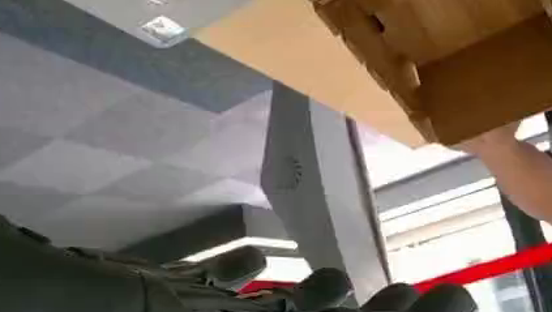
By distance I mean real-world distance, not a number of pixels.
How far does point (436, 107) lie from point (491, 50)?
0.165ft

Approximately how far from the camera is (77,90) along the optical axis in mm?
2007

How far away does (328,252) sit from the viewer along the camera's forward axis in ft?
4.696

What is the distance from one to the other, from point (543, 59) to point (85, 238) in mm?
3630

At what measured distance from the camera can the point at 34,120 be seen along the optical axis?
2156mm

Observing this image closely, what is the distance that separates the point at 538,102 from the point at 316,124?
1.252 meters

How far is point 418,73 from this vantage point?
37.9 centimetres

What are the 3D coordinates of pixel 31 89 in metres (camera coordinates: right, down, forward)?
(-0.807, -0.222, 1.951)

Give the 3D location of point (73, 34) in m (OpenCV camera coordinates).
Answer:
(-0.589, -0.356, 1.710)

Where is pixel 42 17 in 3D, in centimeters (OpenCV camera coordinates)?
(-64.0, -38.2, 161.5)

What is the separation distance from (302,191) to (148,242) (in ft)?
8.233

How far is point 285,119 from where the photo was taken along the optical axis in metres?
1.610

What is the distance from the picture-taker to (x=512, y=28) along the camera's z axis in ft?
1.133

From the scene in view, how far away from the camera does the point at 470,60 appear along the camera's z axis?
358 mm

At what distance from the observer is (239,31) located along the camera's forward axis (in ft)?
1.452

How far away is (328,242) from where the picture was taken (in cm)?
143.7
